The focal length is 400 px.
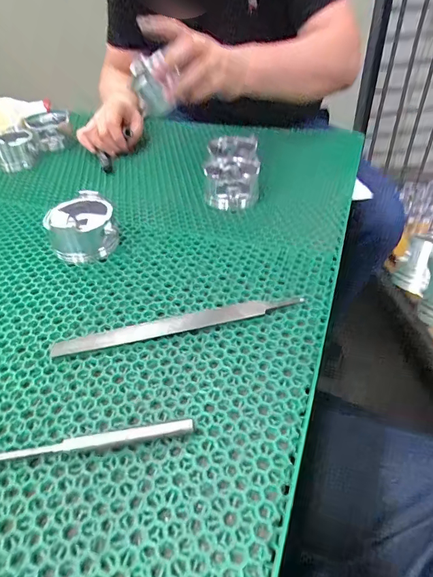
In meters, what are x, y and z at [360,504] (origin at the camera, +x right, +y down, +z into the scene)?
(0.163, 0.245, 0.450)

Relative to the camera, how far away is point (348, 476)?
1.540 ft

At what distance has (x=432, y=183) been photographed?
4.409 ft

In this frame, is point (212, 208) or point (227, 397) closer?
point (227, 397)

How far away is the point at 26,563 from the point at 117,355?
161 millimetres

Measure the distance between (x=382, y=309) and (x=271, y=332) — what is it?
0.774 meters

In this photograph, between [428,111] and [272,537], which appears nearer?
[272,537]

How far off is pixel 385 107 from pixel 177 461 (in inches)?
50.09

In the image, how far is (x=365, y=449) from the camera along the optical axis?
479 millimetres

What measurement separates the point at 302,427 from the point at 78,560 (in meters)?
0.173

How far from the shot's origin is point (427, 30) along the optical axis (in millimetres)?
1226

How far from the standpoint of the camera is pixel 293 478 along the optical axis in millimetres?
277

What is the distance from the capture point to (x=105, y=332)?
378mm

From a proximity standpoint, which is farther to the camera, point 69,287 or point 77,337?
point 69,287

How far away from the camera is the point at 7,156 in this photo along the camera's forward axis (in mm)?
654

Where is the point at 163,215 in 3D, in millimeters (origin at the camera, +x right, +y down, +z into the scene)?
(-71, -99, 538)

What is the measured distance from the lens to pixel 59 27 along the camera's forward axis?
4.184 feet

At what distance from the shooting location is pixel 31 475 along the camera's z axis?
0.923 feet

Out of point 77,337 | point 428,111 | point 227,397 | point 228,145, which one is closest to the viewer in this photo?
point 227,397

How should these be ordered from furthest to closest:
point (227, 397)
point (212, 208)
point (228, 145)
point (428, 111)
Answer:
point (428, 111)
point (228, 145)
point (212, 208)
point (227, 397)

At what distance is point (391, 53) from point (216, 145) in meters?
0.756

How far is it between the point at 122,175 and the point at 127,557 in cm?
53.4

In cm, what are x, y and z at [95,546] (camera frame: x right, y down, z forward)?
(-7.6, 16.2, 24.8)
